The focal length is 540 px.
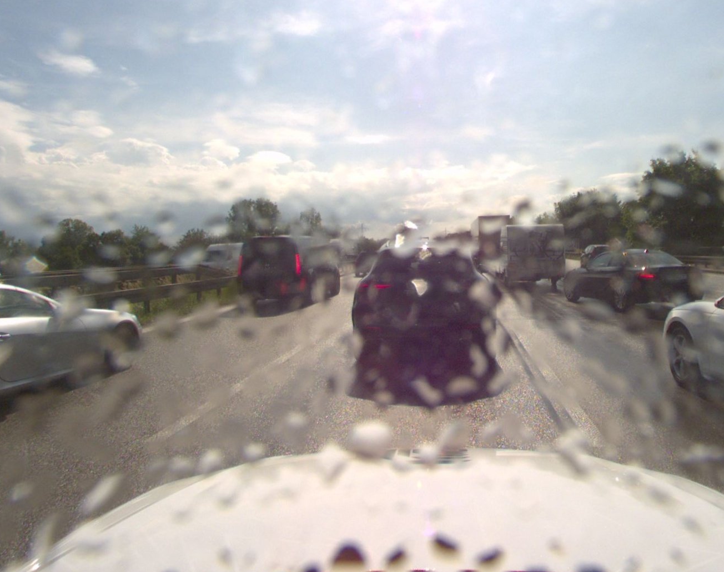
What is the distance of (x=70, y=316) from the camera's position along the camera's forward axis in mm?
6705

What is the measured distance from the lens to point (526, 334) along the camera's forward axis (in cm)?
913

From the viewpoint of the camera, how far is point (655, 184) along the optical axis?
40.7m

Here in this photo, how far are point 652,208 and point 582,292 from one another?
1443 inches

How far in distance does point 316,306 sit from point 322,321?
11.2 feet

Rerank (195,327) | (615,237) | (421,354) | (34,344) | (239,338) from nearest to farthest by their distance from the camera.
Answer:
1. (34,344)
2. (421,354)
3. (239,338)
4. (195,327)
5. (615,237)

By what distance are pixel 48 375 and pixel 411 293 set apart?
3.99 m

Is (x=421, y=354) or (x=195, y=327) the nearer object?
(x=421, y=354)

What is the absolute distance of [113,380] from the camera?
277 inches

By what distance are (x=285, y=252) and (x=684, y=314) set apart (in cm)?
1073

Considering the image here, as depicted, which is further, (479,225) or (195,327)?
(479,225)

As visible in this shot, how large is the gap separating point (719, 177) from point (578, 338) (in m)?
38.7

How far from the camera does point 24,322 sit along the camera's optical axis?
19.5ft

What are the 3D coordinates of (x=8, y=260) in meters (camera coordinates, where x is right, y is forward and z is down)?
(-45.07, 74.85, -3.61)

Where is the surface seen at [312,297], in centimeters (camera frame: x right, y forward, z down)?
(-128, 1530, 27)

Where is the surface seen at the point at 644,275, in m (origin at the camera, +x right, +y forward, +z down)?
(6.26, 11.24, -0.22)

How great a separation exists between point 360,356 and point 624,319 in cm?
668

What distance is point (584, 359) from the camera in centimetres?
700

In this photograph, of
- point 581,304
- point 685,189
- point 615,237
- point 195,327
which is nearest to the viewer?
point 195,327

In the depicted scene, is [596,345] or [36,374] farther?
[596,345]

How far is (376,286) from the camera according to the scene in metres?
6.59

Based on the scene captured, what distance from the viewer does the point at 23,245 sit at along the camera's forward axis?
77.5 meters

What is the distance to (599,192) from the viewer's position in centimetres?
6815
